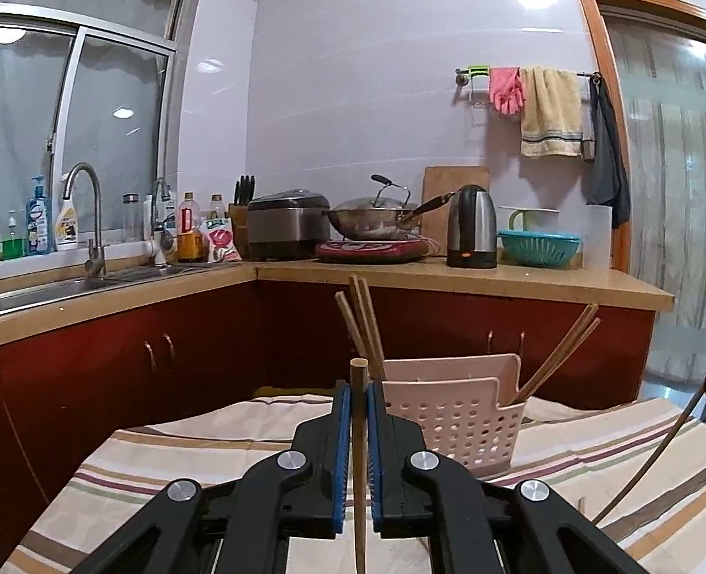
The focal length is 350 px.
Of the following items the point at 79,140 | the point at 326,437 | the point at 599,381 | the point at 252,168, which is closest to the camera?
the point at 326,437

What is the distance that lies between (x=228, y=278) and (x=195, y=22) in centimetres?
139.6

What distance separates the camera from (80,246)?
0.987 m

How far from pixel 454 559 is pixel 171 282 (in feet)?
2.792

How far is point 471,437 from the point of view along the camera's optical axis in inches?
13.81

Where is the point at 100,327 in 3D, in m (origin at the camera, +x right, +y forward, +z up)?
(-0.522, 0.589, -0.077)

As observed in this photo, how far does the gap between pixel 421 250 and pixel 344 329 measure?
0.384 meters

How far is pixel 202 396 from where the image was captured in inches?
33.39

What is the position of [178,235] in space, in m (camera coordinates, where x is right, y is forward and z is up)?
(-0.672, 1.229, 0.203)

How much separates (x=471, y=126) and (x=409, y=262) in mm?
659

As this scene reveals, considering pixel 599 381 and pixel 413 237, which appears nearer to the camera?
pixel 599 381

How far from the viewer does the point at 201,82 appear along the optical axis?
54.41 inches

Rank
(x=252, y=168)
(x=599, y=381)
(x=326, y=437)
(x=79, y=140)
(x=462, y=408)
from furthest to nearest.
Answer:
(x=252, y=168), (x=79, y=140), (x=599, y=381), (x=462, y=408), (x=326, y=437)

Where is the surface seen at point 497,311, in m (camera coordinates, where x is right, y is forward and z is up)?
(0.329, 0.753, -0.053)

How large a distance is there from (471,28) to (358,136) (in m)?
0.718

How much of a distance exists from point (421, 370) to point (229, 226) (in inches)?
43.02

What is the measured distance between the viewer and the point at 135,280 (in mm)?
789

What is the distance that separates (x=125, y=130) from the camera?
1.224m

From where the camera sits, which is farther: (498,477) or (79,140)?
(79,140)

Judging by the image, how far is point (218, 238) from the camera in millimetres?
1221

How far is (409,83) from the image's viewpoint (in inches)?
51.31

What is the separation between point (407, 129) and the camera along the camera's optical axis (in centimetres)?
134.2

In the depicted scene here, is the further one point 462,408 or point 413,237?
point 413,237
